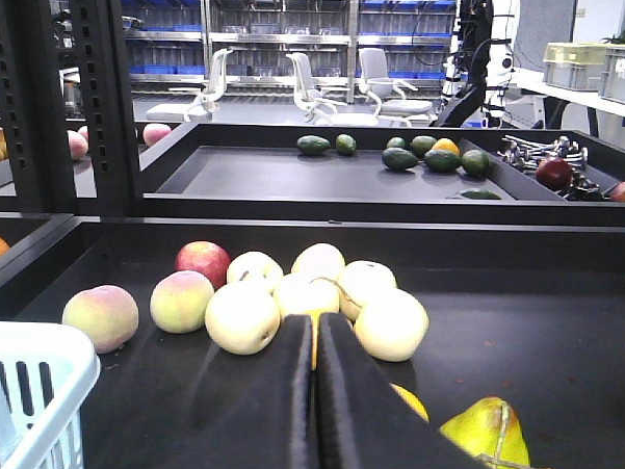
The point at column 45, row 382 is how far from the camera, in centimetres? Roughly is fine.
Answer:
38 centimetres or so.
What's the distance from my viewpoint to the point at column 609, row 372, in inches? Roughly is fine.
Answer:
23 inches, roughly.
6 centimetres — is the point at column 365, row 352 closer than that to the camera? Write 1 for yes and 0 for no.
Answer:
0
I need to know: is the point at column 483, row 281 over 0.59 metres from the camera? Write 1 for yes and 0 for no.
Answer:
1
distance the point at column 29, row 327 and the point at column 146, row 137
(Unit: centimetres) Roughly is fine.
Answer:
approx 120 centimetres
